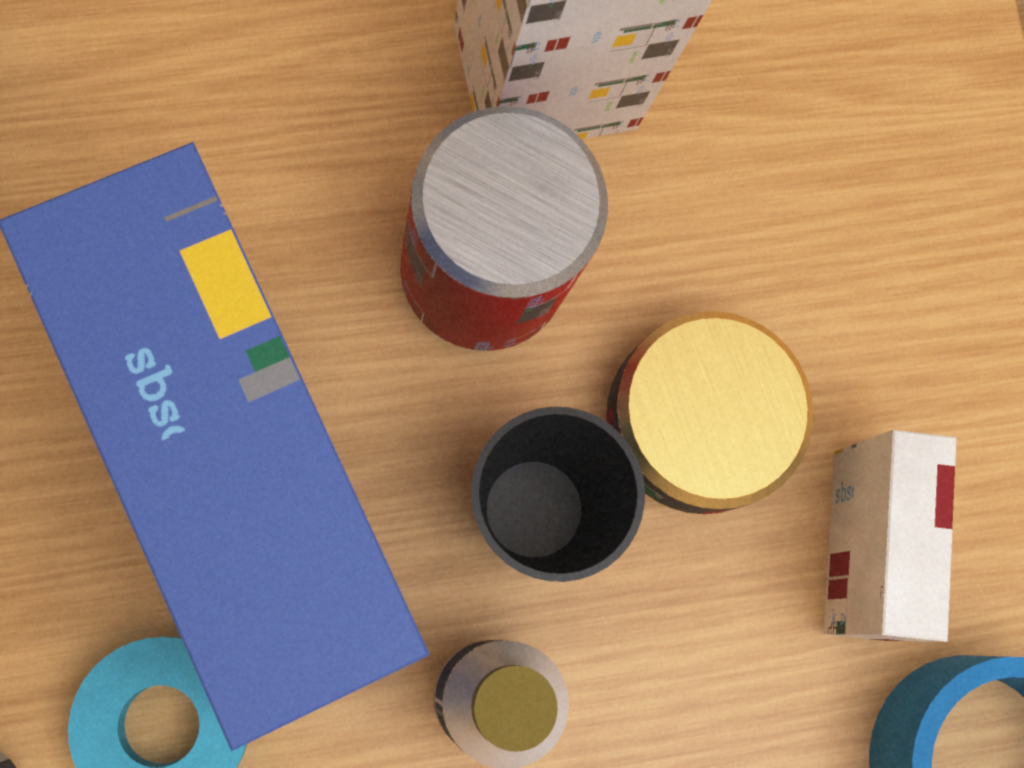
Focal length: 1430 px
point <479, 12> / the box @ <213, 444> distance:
9.8 inches.
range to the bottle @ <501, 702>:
20.1 inches.
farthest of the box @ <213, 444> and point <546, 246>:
Point <546, 246>.
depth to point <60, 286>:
16.6 inches.
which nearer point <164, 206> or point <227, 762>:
Point <164, 206>.
